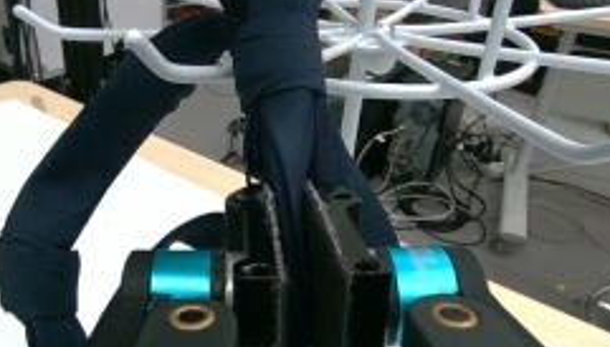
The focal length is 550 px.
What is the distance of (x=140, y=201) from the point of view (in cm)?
44.5

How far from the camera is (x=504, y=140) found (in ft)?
7.112

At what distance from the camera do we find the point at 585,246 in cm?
173.7

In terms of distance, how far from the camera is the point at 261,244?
8.9 centimetres

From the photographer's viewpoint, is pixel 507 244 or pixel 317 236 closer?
pixel 317 236

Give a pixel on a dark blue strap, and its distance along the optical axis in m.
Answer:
[282, 46], 0.111 m

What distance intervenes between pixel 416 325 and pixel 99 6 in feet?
4.710

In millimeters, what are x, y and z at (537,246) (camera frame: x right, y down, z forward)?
(676, 220, 1710)

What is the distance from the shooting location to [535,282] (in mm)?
1556

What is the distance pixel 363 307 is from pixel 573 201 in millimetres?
2089

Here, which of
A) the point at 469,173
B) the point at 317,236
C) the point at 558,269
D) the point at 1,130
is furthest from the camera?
the point at 469,173

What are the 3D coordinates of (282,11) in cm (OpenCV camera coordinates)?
(-0.5, -3.3, 11.6)

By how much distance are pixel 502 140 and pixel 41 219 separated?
2179mm

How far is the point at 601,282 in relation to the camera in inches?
62.55

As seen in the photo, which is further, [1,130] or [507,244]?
[507,244]

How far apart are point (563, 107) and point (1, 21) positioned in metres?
1.955

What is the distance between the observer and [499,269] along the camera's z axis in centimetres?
159.1

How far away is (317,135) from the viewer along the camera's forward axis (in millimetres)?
116
